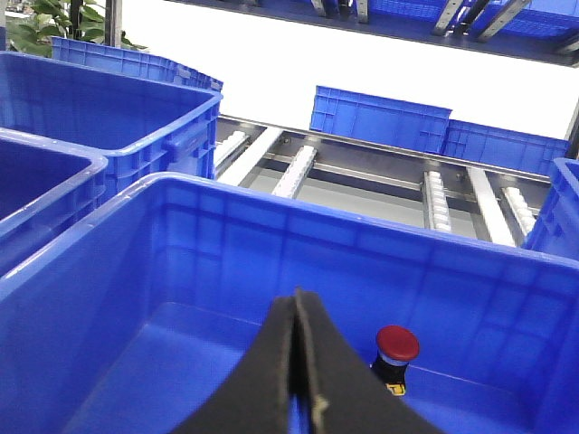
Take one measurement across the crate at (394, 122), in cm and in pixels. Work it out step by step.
Real size ≈ 33.6 cm
Edge pixels: (314, 108), (445, 132)
Size in the image = sqrt((445 - 314)^2 + (132 - 108)^2) = 133 px
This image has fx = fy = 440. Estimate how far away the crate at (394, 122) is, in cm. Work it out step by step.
Distance = focal length * real size / size in the image = 440 * 33.6 / 133 = 111.2 cm
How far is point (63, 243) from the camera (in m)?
0.320
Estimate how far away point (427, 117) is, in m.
1.114
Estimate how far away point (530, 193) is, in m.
0.899
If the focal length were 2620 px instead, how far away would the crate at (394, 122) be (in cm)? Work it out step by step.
Distance = focal length * real size / size in the image = 2620 * 33.6 / 133 = 661.9 cm
